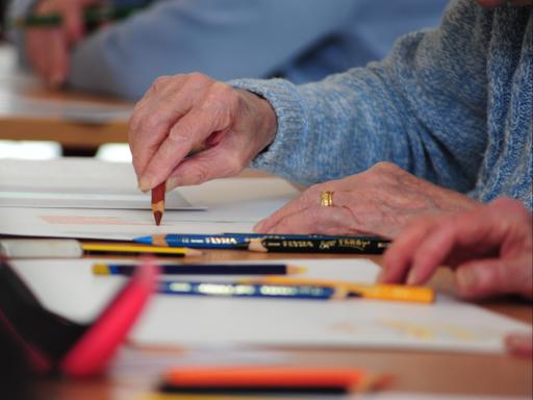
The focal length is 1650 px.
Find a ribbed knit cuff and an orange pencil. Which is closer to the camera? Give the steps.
Ribbed knit cuff: pixel (283, 115), depth ≈ 166.7 cm
Orange pencil: pixel (270, 380), depth ≈ 97.7 cm
Comparison: 97.7 < 166.7
Closer: orange pencil
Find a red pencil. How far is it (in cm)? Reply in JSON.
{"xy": [158, 202], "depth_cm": 147.6}
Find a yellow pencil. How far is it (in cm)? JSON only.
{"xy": [358, 289], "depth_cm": 119.6}
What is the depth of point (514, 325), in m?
1.15
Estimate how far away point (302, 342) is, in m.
1.08
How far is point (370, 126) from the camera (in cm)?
180.3
